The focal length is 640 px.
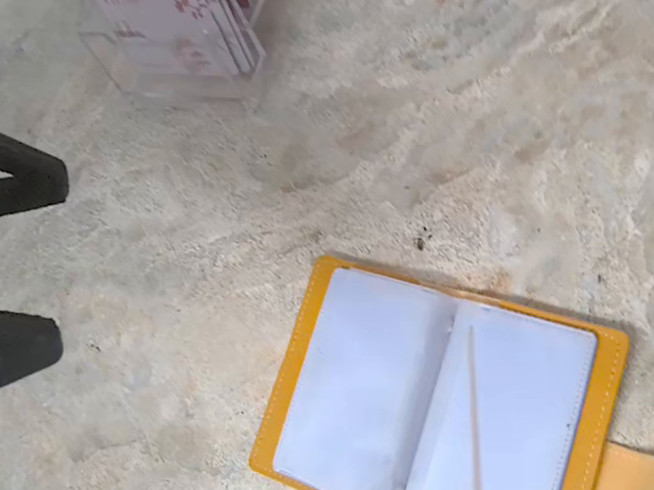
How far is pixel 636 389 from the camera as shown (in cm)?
23.3

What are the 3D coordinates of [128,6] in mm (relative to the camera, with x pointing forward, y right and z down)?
(411, -107, -126)

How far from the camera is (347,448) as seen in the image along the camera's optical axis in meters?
0.284

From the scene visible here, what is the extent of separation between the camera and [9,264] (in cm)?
47.5

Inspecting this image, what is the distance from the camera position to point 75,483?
38.5cm

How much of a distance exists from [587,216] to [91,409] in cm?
29.5

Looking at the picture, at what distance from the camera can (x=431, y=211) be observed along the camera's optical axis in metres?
0.309

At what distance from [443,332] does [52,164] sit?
0.514 ft

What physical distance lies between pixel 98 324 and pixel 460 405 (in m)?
0.241

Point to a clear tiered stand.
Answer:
(205, 80)

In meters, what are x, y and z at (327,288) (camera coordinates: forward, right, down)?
(0.322, 0.003, 0.022)

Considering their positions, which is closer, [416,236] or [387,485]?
[387,485]

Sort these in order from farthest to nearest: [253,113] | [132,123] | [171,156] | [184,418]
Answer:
[132,123] → [171,156] → [253,113] → [184,418]

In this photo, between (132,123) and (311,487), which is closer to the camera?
(311,487)

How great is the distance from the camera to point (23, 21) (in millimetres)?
553

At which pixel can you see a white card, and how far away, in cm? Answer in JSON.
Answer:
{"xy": [165, 21], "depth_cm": 40.1}

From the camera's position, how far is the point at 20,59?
540mm

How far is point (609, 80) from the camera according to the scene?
0.911ft
